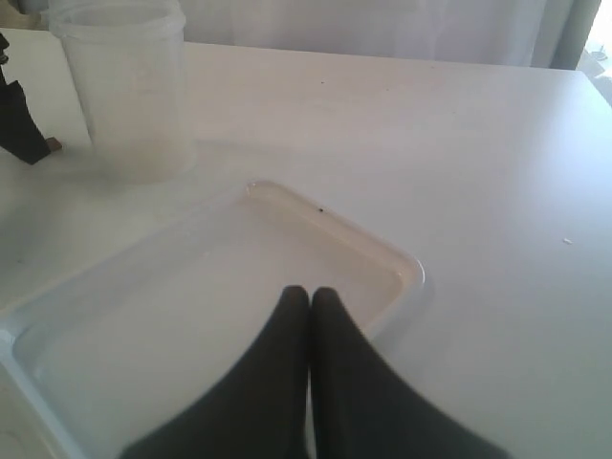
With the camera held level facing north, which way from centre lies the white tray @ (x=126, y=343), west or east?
West.
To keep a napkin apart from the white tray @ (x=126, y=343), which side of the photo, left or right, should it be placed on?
Right.
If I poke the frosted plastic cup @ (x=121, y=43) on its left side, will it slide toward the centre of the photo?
Yes.
